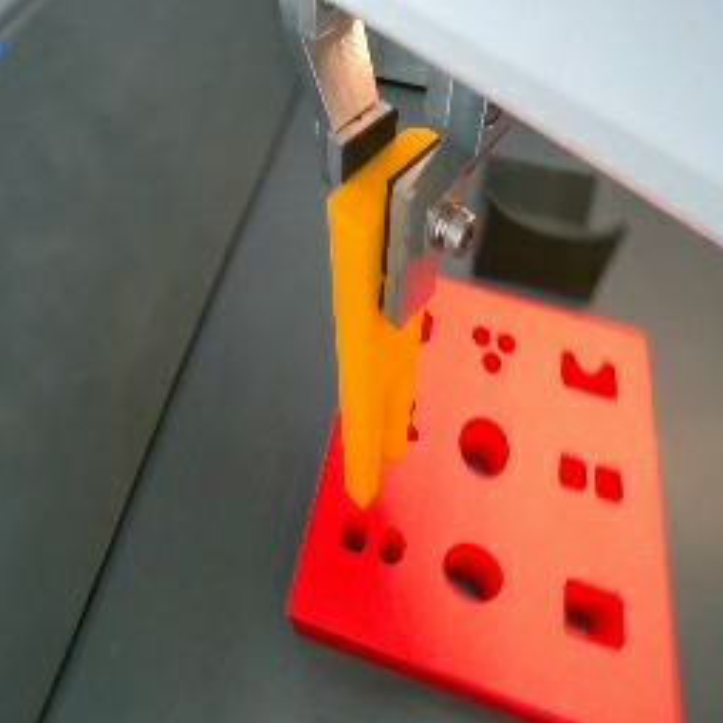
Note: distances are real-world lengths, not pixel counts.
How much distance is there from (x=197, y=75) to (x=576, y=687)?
0.51 meters

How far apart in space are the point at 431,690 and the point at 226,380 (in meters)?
0.25

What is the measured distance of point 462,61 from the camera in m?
0.07

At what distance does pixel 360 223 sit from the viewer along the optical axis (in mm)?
116

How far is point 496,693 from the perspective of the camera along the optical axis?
0.832 ft

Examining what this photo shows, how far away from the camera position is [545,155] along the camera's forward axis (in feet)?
1.76

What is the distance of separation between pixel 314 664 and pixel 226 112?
16.38 inches

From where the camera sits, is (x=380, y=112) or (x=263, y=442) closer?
(x=380, y=112)

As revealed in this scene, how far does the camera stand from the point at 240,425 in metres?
0.38

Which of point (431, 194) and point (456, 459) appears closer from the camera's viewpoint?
point (431, 194)

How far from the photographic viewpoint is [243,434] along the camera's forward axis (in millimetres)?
373

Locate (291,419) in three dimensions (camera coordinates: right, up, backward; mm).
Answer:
(-60, -37, -380)

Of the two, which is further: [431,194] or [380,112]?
[380,112]

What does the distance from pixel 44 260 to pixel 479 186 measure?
0.42m

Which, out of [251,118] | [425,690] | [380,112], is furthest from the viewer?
[251,118]

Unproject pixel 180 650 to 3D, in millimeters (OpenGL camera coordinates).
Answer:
(-125, -150, -302)

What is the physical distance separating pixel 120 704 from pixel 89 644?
0.04m

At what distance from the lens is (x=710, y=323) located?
0.43m

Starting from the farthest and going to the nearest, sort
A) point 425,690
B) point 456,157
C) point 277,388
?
point 277,388 > point 425,690 > point 456,157

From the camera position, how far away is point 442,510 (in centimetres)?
29.8

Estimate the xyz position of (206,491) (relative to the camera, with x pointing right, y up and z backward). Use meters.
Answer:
(-0.124, -0.077, -0.352)

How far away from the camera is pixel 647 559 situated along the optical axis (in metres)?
0.29

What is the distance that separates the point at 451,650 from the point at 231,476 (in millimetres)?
193
